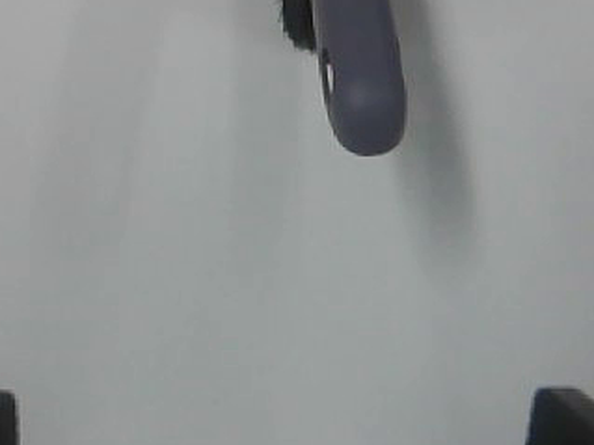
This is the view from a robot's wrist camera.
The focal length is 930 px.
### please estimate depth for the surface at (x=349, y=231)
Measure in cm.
Around 44.2cm.

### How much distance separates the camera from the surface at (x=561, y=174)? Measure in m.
I'd estimate 0.451m.

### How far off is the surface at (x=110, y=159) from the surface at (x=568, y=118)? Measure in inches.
Just about 9.0in.

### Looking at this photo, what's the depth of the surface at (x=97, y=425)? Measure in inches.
Close to 16.1in.

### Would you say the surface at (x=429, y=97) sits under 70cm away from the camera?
yes

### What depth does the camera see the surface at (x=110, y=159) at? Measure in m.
Around 0.463m.

